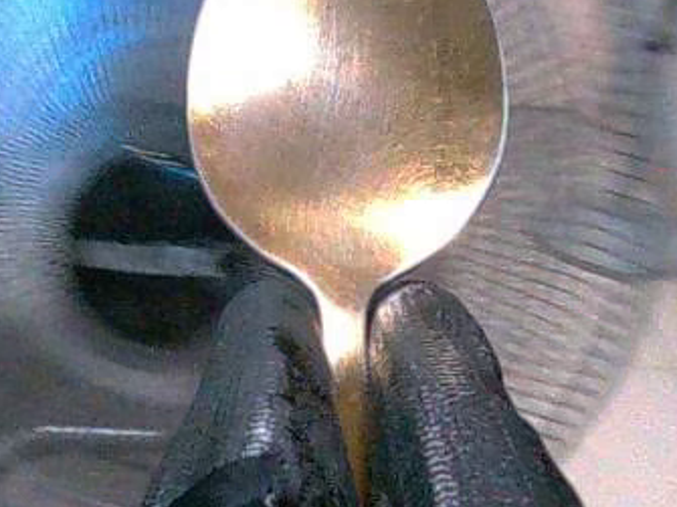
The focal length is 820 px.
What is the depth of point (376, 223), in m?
0.11
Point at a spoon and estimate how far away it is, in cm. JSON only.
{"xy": [346, 83], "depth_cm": 11.4}
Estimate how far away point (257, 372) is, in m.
0.07
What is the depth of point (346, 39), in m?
0.11
